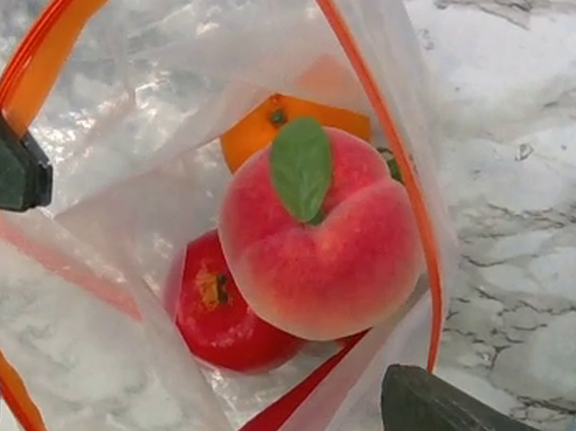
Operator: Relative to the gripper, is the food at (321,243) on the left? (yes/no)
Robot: no
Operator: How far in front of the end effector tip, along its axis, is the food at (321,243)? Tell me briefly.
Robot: 3.4 in from the fingertips.
